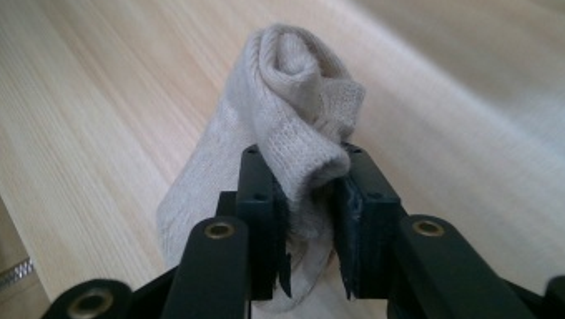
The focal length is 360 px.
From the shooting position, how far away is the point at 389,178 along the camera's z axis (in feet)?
0.45

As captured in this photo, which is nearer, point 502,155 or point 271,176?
point 271,176

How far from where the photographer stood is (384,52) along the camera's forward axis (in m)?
0.15

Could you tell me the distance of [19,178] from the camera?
0.19m

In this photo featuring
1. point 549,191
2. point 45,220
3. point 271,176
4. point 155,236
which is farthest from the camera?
point 45,220

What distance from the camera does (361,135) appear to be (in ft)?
0.47

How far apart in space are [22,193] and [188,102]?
0.11 meters

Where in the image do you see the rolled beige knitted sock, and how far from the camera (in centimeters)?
(284, 128), 7.8 centimeters

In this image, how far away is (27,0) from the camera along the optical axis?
0.732 ft

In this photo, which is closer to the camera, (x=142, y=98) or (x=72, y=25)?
(x=142, y=98)

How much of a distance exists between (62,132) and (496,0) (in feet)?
0.70

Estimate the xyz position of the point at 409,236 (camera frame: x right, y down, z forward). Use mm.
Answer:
(23, 14, 67)

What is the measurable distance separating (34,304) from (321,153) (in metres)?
0.18

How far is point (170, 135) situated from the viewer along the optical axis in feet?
0.56

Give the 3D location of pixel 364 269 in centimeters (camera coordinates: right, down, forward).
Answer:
(1.7, 2.3, 7.5)

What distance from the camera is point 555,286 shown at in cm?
5.6

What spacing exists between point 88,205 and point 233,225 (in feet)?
0.46

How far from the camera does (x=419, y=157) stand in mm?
135
